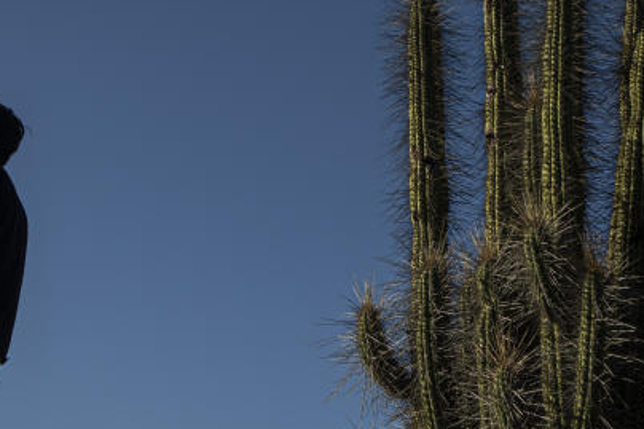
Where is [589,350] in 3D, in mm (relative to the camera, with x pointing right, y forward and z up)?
(1020, 4610, -517)

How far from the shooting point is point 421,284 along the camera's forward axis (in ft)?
17.2

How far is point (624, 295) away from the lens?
5.07 meters

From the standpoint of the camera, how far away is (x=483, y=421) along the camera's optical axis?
4.80m

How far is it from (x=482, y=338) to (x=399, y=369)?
0.65 m

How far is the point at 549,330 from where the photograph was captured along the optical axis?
4.82 meters

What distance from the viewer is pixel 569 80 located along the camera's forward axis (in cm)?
555

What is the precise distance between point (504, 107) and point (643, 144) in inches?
31.3

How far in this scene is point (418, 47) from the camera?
616cm

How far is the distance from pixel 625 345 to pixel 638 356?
0.42 ft

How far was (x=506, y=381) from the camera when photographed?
4.70 metres

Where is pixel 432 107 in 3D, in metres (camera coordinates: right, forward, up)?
(0.55, 6.08, 0.53)

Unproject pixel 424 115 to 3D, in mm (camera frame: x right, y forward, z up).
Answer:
(510, 6043, 487)

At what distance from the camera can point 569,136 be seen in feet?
17.8

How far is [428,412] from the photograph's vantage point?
5.07 m

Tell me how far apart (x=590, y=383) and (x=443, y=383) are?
28.8 inches

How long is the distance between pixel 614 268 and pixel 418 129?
4.62ft

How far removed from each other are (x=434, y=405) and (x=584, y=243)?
0.93 m
